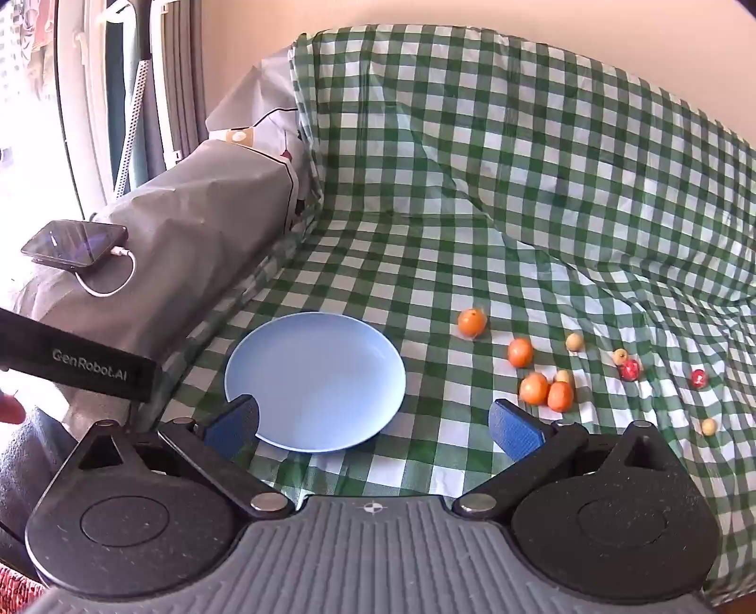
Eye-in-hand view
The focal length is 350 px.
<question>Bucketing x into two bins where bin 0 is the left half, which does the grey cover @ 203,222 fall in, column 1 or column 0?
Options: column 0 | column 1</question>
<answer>column 0</answer>
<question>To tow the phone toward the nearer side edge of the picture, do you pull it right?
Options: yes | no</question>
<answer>no</answer>
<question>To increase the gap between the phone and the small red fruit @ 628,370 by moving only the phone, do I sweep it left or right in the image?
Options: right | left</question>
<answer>left</answer>
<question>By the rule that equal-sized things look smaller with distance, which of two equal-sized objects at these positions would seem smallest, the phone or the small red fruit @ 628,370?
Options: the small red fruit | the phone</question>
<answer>the small red fruit</answer>
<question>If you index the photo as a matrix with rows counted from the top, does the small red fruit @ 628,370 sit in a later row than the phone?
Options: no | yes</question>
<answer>yes</answer>
